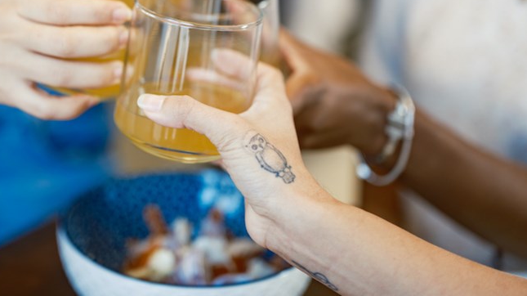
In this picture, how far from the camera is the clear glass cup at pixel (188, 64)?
24.6 in, roughly.

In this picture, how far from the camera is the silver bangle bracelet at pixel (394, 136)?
30.9 in, roughly.

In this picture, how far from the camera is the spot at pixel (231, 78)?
25.1 in, roughly.

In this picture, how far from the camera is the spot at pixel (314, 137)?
29.4 in, roughly.

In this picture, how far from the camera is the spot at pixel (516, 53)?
34.9 in, roughly.

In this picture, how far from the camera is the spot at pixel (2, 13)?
25.2 in, roughly.

